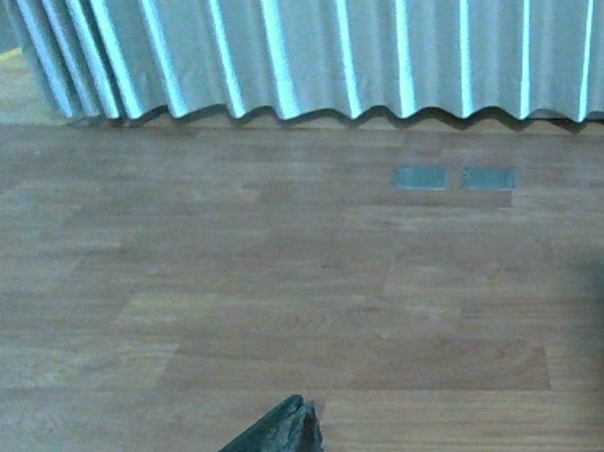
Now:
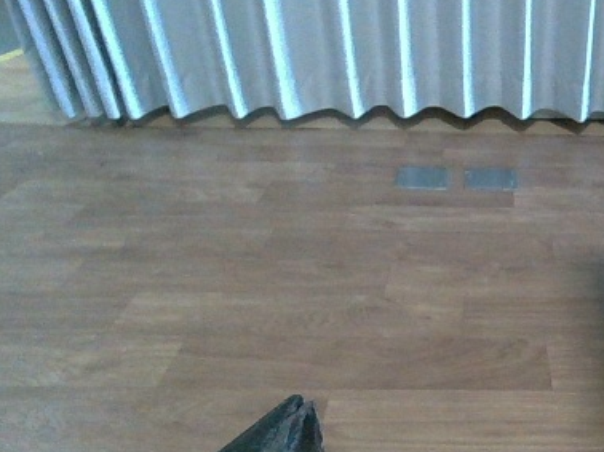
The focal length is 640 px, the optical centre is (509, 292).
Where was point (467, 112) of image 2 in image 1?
[465, 112]
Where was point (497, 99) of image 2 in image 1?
[495, 99]
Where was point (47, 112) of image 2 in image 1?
[45, 112]
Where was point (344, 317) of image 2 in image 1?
[342, 317]
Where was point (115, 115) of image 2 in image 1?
[114, 115]
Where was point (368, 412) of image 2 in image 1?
[366, 413]
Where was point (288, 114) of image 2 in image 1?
[286, 113]
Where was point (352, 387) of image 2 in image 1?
[350, 387]
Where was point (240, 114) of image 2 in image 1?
[238, 113]
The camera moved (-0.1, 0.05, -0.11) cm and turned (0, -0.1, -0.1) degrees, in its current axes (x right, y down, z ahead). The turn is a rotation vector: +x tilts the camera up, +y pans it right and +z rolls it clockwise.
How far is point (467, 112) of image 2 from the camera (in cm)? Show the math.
Same point in image 1: (465, 112)
Lens distortion: small
Corrected for the turn = (465, 112) rotated by (0, 0.1, 0.1) degrees = (466, 112)
Disparity in x = 466 - 467 = -1 px, too small to triangulate
Depth by eye ~ 184.7 cm
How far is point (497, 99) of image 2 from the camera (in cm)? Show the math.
Same point in image 1: (495, 99)
Lens distortion: small
Corrected for the turn = (495, 99) rotated by (0, 0.1, 0.1) degrees = (496, 99)
Disparity in x = 496 - 497 = -1 px, too small to triangulate
Depth by eye ~ 187.7 cm
